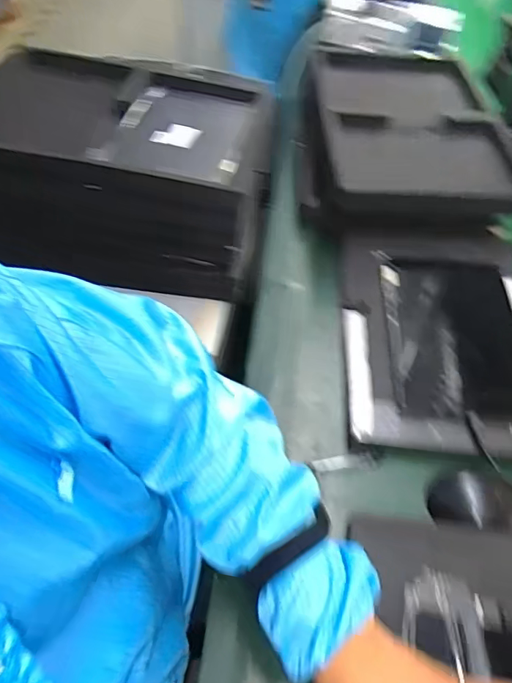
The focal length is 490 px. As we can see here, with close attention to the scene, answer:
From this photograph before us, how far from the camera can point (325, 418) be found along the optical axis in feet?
1.854

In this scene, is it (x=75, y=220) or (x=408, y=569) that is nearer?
(x=408, y=569)

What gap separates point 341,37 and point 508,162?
0.484 meters

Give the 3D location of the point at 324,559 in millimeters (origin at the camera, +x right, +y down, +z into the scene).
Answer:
(53, 167, 369)

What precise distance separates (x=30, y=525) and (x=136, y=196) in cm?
47.4

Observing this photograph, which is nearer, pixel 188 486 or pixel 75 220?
pixel 188 486

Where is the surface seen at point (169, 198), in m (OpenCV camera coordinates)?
(-0.111, -0.184, 0.633)

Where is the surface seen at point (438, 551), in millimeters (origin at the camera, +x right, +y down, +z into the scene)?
(175, 201, 460)

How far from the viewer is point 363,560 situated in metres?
0.380

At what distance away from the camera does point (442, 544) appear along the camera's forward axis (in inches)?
18.29

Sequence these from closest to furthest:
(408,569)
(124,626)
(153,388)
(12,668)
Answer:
(12,668)
(153,388)
(124,626)
(408,569)

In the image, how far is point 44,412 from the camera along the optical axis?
10.52 inches

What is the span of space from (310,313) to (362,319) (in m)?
0.069

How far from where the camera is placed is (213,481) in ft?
1.206

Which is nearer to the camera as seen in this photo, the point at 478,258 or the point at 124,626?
the point at 124,626

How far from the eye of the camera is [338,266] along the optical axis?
694mm

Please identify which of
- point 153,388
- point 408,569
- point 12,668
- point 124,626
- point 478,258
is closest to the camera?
point 12,668

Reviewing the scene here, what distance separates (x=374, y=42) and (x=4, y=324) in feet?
3.320

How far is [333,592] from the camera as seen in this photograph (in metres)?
0.352

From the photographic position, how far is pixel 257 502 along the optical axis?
36.5cm

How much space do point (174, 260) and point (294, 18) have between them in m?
0.879

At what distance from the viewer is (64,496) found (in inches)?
11.08

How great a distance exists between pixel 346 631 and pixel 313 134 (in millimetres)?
747
